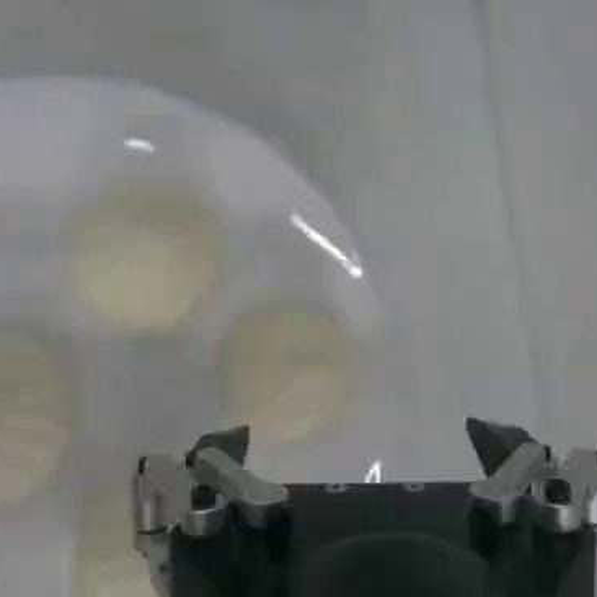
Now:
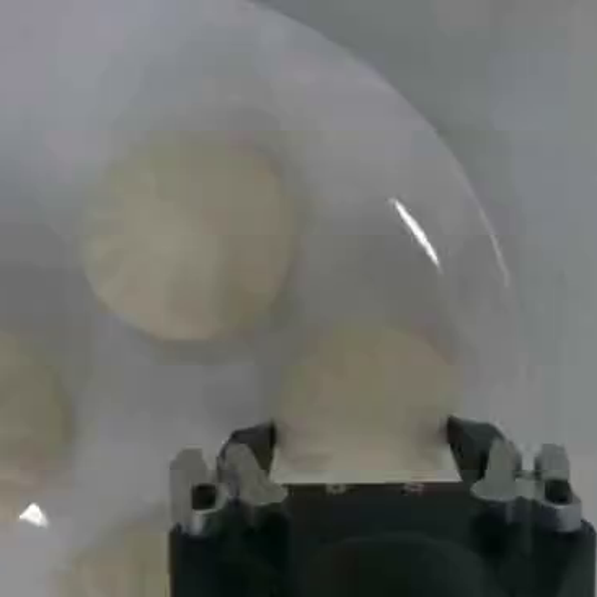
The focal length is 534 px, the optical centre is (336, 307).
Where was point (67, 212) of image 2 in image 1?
[50, 246]
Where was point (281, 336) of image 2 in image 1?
[216, 324]
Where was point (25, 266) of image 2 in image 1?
[21, 287]
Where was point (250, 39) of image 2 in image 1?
[173, 120]
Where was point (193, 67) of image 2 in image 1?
[134, 139]
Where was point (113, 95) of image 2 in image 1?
[78, 160]
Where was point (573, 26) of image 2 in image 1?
[374, 106]
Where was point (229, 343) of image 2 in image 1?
[180, 332]
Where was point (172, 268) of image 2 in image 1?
[132, 281]
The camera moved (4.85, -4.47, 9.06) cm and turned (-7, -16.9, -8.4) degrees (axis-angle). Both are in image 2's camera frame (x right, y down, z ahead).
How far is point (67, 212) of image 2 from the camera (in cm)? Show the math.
Match in image 1: (50, 246)
Lens distortion: small
Corrected for the turn = (50, 246) rotated by (7, 16.9, 8.4) degrees = (240, 161)
Shift in x = 240 - 67 = 173 px
Pixels from centre = 240 - 336 = -96 px
Depth = (focal length · move right - pixels from centre · move ahead) / shift = (534 · 4.85 - (-96) · 9.06) / 173 = (2589.9 - (-869.76)) / 173 = 3459.66 / 173 = 20.0 cm
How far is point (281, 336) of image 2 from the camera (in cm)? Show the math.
Match in image 1: (216, 324)
Lens distortion: small
Corrected for the turn = (216, 324) rotated by (7, 16.9, 8.4) degrees = (379, 253)
Shift in x = 379 - 281 = 98 px
Pixels from centre = 379 - 336 = 43 px
Depth = (focal length · move right - pixels from centre · move ahead) / shift = (534 · 4.85 - 43 · 9.06) / 98 = (2589.9 - 389.58) / 98 = 2200.32 / 98 = 22.5 cm
